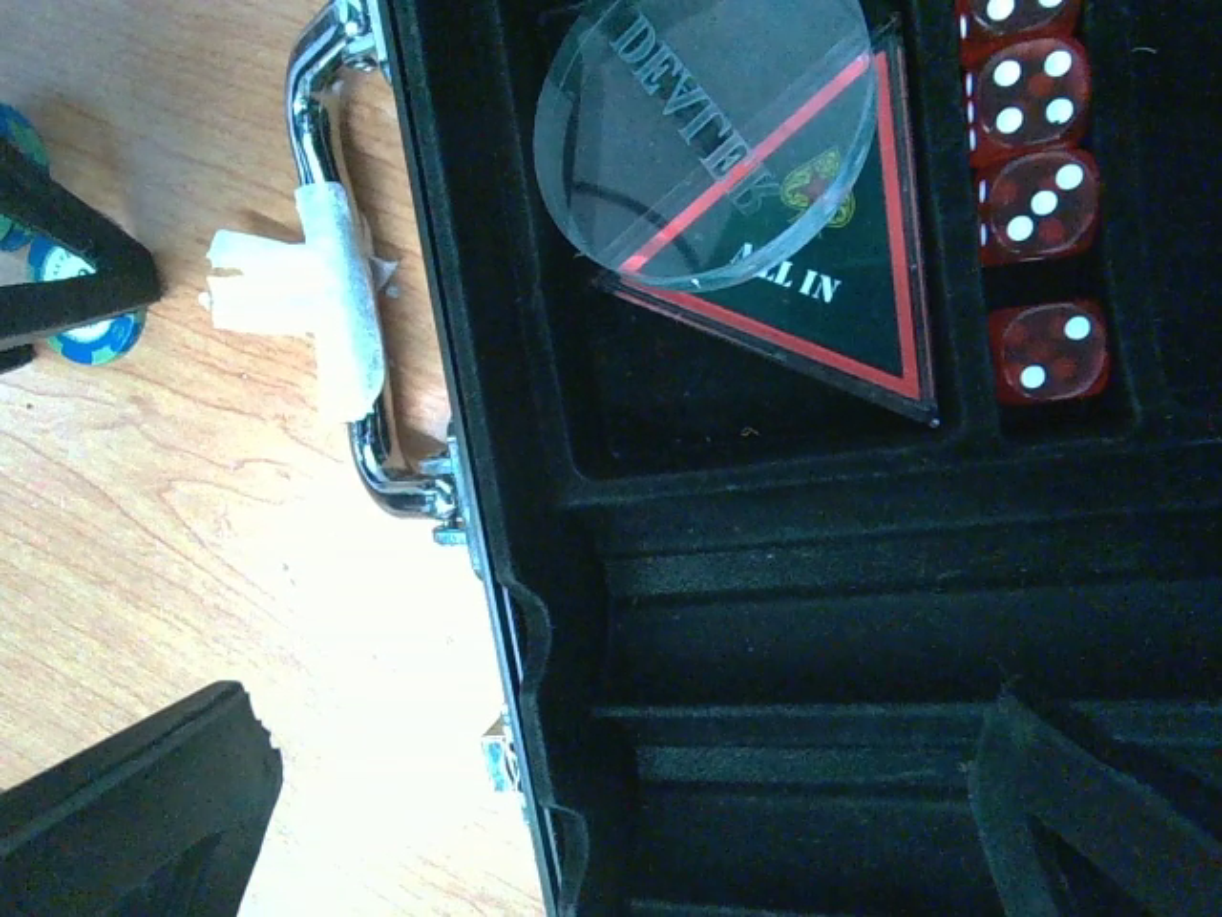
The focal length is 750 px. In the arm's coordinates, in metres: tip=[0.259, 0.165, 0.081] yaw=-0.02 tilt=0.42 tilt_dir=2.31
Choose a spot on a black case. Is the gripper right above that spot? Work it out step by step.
Black case: at (766, 631)
Spot straight below the gripper: (712, 577)
Gap right in the picture ≈ 0.011 m
Gap up in the picture ≈ -0.009 m
Picture right, in the arm's axes = (cos(yaw), sin(yaw)) = (cos(-0.02), sin(-0.02)) = (1.000, -0.020)
Picture up, in the arm's axes = (-sin(yaw), cos(yaw)) = (0.020, 1.000)
Move = gap right × picture right + gap up × picture up = 0.011 × (1.000, -0.020) + (-0.009) × (0.020, 1.000) = (0.011, -0.009) m
Goal = tip + move = (0.259, 0.165) + (0.011, -0.009) = (0.270, 0.156) m
Length of the move = √(0.011² + (-0.009)²) = 0.014 m
Lined up (within 0.02 m)? 0.014 < 0.02, so yes
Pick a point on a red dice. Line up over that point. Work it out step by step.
Red dice: at (1051, 348)
Spot straight below the gripper: (712, 577)
Gap right in the picture ≈ 0.055 m
Gap up in the picture ≈ 0.048 m
Picture right, in the arm's axes = (cos(yaw), sin(yaw)) = (cos(-0.02), sin(-0.02)) = (1.000, -0.020)
Picture up, in the arm's axes = (-sin(yaw), cos(yaw)) = (0.020, 1.000)
Move = gap right × picture right + gap up × picture up = 0.055 × (1.000, -0.020) + 0.048 × (0.020, 1.000) = (0.056, 0.047) m
Goal = tip + move = (0.259, 0.165) + (0.056, 0.047) = (0.315, 0.212) m
Length of the move = √(0.056² + 0.047²) = 0.073 m
Lined up before moving (within 0.02 m)? 0.073 ≥ 0.02, so no
